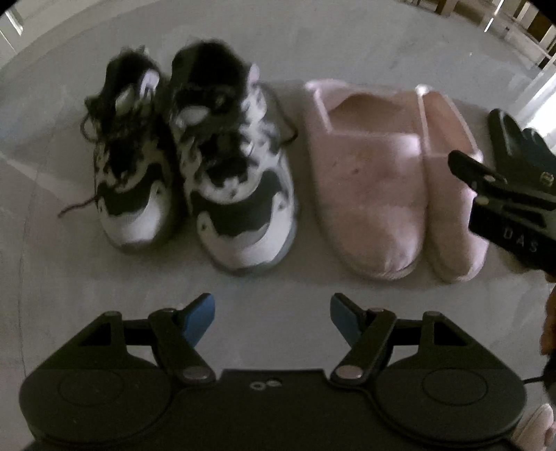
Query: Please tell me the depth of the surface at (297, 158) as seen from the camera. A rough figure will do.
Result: 0.27 m
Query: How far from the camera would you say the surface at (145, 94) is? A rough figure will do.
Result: 0.18 m
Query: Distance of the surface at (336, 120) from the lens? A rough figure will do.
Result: 0.25 m
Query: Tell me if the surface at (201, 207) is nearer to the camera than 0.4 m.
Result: yep
